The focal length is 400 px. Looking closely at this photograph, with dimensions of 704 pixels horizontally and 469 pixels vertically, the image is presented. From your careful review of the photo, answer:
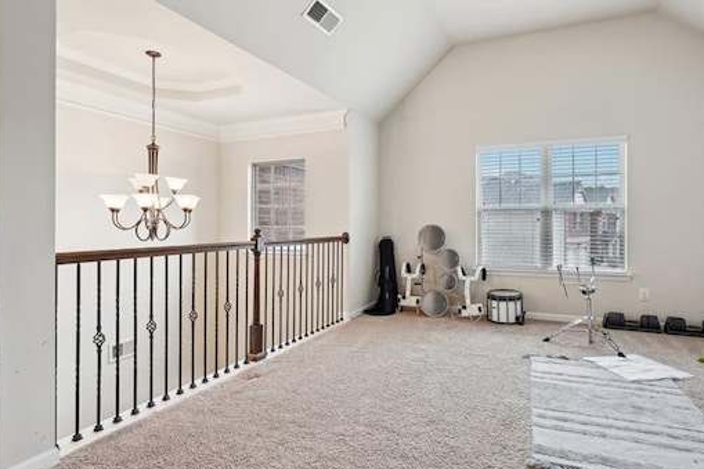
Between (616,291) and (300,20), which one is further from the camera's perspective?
(616,291)

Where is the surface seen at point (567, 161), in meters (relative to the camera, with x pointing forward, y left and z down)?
(4.31, -2.42, -0.82)

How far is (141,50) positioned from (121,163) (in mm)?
1338

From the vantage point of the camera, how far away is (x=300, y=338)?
12.8ft

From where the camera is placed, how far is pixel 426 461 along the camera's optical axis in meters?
1.86

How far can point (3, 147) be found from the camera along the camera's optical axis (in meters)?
1.74

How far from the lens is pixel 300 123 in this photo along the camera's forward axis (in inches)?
193

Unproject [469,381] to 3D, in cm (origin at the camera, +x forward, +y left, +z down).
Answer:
(279, -83, 103)

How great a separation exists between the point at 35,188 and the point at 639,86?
198 inches

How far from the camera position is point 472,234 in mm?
4750

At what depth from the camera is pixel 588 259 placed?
425cm

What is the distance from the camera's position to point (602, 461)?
1791 mm

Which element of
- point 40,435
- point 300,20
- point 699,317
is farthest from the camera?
point 699,317

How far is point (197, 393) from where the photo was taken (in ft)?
8.80

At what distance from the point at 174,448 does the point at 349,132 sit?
351cm

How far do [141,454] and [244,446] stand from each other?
0.47 m

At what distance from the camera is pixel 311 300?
444 cm

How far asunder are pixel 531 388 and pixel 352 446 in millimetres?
1363

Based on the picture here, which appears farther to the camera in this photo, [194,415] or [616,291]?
[616,291]

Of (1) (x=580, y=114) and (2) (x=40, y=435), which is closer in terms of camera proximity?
(2) (x=40, y=435)

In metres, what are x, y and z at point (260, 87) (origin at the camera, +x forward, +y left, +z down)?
(3.98, 0.88, -1.44)

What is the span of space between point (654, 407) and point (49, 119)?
3562mm

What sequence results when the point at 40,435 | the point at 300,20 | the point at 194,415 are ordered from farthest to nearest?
the point at 300,20, the point at 194,415, the point at 40,435
